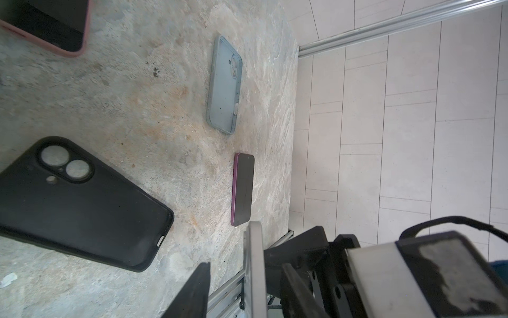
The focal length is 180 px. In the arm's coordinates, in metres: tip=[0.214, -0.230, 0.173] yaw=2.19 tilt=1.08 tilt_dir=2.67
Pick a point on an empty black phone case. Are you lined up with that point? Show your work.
Empty black phone case: at (82, 203)
Spot straight below the gripper: (100, 220)
Offset right in the picture ≈ -0.014 m
Offset up in the picture ≈ 0.018 m
Picture right, in the arm's axes = (cos(yaw), sin(yaw)) = (cos(2.19), sin(2.19)) = (-0.580, 0.814)
Picture up, in the arm's axes = (-sin(yaw), cos(yaw)) = (-0.814, -0.580)
Move = offset right * picture right + offset up * picture up = -0.014 * (-0.580, 0.814) + 0.018 * (-0.814, -0.580) = (-0.007, -0.022) m
Goal = tip + move = (0.214, -0.230) + (-0.007, -0.022) = (0.207, -0.252) m
Distance to move = sqrt((-0.007)^2 + (-0.022)^2) = 0.023 m
Lined up (within 0.02 m)? 0.023 >= 0.02, so no
